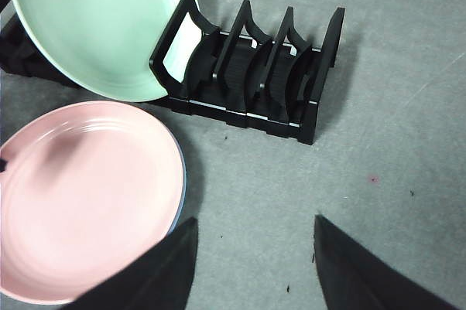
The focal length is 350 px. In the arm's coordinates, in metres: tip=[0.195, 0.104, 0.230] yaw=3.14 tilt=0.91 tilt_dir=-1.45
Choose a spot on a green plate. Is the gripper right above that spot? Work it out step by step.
Green plate: at (95, 15)
Going straight down, the gripper lands at: (289, 299)
Offset right in the picture ≈ -0.178 m
Offset up in the picture ≈ 0.255 m
Picture right, in the arm's axes = (cos(yaw), sin(yaw)) = (cos(3.14), sin(3.14)) = (-1.000, 0.002)
Picture up, in the arm's axes = (-sin(yaw), cos(yaw)) = (-0.002, -1.000)
Move = offset right · picture right + offset up · picture up = -0.178 · (-1.000, 0.002) + 0.255 · (-0.002, -1.000) = (0.177, -0.255) m
Target = tip + move = (0.195, 0.104) + (0.177, -0.255) = (0.372, -0.151) m
Distance to move = √(0.177² + (-0.255)²) = 0.310 m
Lined up (within 0.02 m)? 0.310 ≥ 0.02, so no
